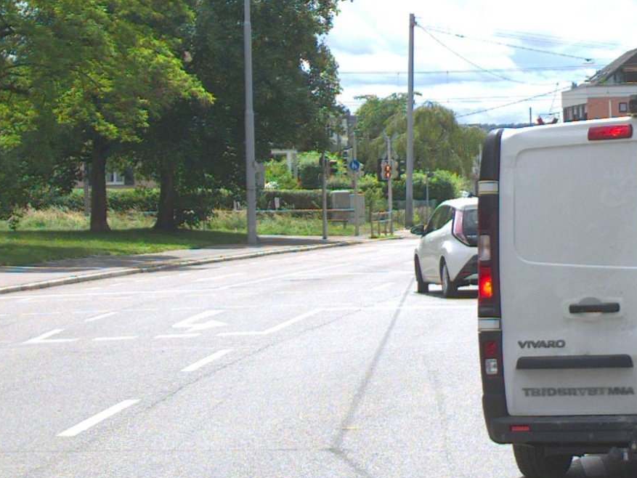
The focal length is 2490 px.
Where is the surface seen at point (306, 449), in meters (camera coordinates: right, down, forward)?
(-0.08, 1.26, 15.05)

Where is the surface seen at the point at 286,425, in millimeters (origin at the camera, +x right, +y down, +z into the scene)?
(-215, 1241, 16674)

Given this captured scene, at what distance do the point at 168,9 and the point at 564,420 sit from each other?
57.9m

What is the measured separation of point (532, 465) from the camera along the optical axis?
12975 mm

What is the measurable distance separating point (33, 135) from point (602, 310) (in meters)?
60.7

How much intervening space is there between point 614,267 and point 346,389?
762cm

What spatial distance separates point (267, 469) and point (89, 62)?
5579 centimetres

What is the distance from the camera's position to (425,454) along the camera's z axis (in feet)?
48.4

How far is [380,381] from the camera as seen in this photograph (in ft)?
67.1

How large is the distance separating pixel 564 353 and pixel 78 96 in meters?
55.8

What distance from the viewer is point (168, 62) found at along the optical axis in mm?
64908

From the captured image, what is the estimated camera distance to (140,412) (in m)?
17.9

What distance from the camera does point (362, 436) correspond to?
16.0 meters

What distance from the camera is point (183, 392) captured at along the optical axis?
768 inches

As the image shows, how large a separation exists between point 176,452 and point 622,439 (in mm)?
3791

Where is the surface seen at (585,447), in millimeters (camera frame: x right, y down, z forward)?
(1314, 1018, 12212)

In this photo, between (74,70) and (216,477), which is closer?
(216,477)

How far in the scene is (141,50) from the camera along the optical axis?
63422 millimetres

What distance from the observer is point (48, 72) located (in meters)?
68.2
